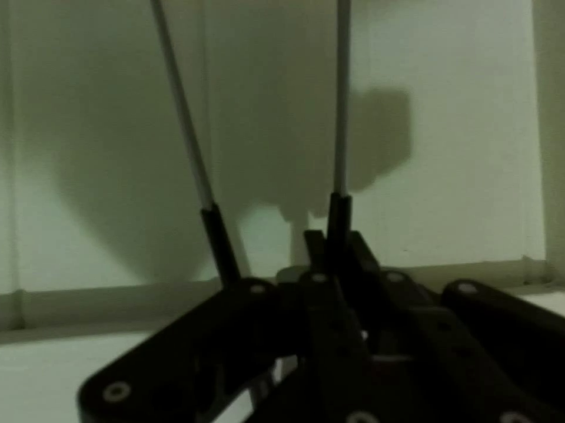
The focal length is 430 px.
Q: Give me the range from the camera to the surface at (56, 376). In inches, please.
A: 6.3 inches
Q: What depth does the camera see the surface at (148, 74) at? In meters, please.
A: 0.186 meters
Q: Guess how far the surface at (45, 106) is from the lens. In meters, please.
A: 0.176 meters
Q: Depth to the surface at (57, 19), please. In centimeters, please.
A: 17.6 centimeters
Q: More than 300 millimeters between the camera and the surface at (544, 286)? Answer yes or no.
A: no
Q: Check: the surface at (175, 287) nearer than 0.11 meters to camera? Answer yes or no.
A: no
